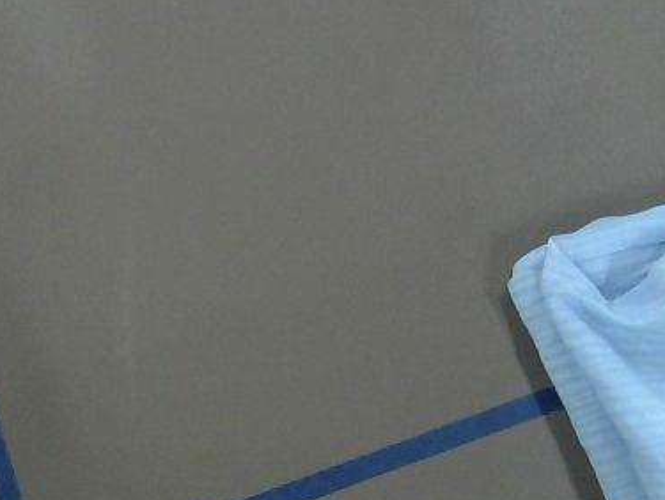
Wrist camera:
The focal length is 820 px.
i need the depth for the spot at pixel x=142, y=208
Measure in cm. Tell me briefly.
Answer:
Looks like 35.8 cm.
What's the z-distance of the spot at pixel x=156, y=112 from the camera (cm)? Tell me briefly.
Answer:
It's 36.9 cm away.
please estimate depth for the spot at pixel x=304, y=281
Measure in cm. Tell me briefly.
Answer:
Close to 35.4 cm.
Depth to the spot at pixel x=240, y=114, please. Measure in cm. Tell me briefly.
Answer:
I'd estimate 37.0 cm.
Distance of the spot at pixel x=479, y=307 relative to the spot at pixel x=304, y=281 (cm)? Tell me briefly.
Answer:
Just about 7.5 cm.
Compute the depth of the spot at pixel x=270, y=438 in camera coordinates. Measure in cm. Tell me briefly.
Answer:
It's roughly 33.6 cm from the lens.
